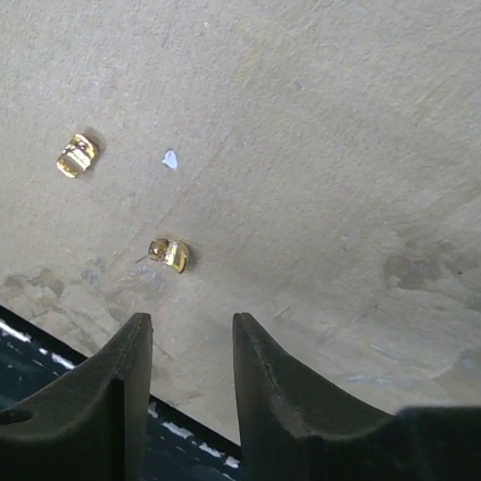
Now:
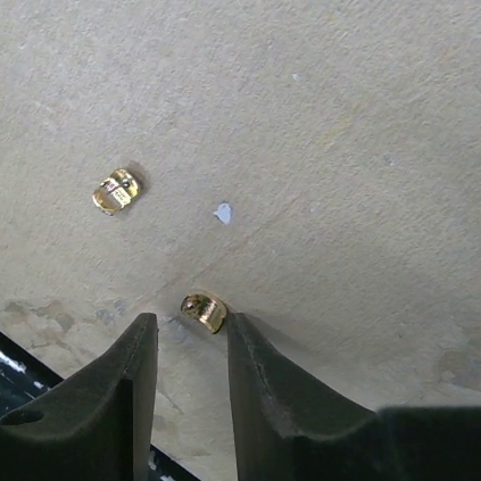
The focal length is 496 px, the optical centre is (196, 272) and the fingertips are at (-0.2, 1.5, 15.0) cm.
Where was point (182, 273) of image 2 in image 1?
[146, 223]
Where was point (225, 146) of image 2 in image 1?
[161, 98]
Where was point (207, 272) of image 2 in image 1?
[167, 217]
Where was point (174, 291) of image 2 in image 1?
[143, 241]
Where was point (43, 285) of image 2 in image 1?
[33, 256]
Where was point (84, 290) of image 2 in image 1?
[68, 254]
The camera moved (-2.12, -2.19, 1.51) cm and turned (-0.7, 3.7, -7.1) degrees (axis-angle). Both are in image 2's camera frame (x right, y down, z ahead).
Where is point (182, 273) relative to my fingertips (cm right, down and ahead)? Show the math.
In image 1: (146, 223)
Lens distortion: small
Corrected for the turn = (146, 223) rotated by (0.7, -3.7, 7.1) degrees = (120, 209)
Disparity in y = 209 − 273 = -64 px
Pixels from centre = 209 − 272 = -63 px
Depth = (focal length × move down − pixels from centre × move ahead) ÷ disparity = (496 × (-2.19) − (-63) × 1.51) ÷ (-64) = (-1086.24 − (-95.13)) ÷ (-64) = -991.11 ÷ (-64) = 15.5 cm
Right of the camera = (x − centre x) × depth ÷ focal length = (182 − 196) × 15.5 ÷ 496 = -0.4 cm
Down from the camera = (y − centre y) × depth ÷ focal length = (273 − 272) × 15.5 ÷ 496 = 0.0 cm
Offset = (right, down, depth) − fingertips = (-0.4, 0.0, 15.5) − (-0.2, 1.5, 15.0) = (-0.2, -1.5, 0.5) cm
Between the fingers? maybe
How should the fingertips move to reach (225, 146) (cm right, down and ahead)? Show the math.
In image 1: (161, 98)
Lens distortion: small
Corrected for the turn = (161, 98) rotated by (0.7, -3.7, 7.1) degrees = (151, 85)
Disparity in x = 151 − 225 = -74 px
Pixels from centre = 151 − 196 = -45 px
Depth = (focal length × move right − pixels from centre × move ahead) ÷ disparity = (496 × (-2.12) − (-45) × 1.51) ÷ (-74) = (-1051.52 − (-67.95)) ÷ (-74) = -983.57 ÷ (-74) = 13.3 cm
Right of the camera = (x − centre x) × depth ÷ focal length = (225 − 196) × 13.3 ÷ 496 = 0.8 cm
Down from the camera = (y − centre y) × depth ÷ focal length = (146 − 272) × 13.3 ÷ 496 = -3.4 cm
Offset = (right, down, depth) − fingertips = (0.8, -3.4, 13.3) − (-0.2, 1.5, 15.0) = (1.0, -4.9, -1.7) cm
Between the fingers? no
